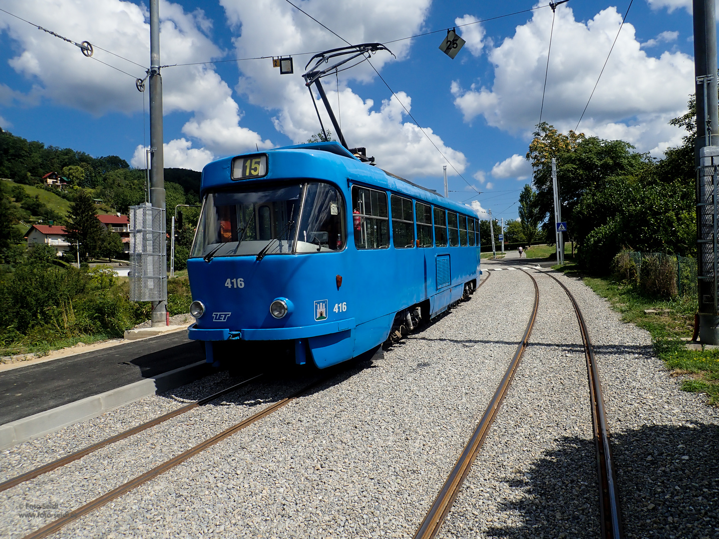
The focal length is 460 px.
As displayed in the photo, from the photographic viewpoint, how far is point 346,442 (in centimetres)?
436

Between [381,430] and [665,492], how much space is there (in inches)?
93.9

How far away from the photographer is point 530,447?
4148mm

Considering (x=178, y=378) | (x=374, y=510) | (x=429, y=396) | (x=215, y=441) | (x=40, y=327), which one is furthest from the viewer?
(x=40, y=327)

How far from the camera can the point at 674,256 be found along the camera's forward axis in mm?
11469

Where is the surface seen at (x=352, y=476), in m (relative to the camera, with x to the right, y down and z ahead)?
(-0.06, 1.68, 3.73)

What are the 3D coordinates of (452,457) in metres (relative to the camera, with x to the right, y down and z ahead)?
(0.81, 1.65, 4.01)

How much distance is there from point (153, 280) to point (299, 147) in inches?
217

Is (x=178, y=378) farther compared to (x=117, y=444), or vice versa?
(x=178, y=378)

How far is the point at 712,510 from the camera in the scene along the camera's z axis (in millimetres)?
3010

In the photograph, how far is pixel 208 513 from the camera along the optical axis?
3.29 metres

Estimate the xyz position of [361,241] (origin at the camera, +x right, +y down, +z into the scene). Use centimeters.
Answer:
(3, -38, 628)

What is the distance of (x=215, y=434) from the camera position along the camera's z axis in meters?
4.68

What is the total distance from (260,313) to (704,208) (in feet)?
22.3

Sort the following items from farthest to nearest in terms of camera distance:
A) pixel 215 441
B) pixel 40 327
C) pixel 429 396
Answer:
pixel 40 327
pixel 429 396
pixel 215 441

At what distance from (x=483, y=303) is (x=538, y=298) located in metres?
1.76

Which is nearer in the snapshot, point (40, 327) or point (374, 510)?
point (374, 510)

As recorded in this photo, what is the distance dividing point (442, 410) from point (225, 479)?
96.1 inches

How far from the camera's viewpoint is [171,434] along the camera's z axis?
473 centimetres

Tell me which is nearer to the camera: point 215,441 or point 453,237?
point 215,441

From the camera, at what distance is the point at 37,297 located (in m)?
9.99

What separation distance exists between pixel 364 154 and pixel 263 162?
8.53 feet

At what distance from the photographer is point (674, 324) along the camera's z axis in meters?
8.80
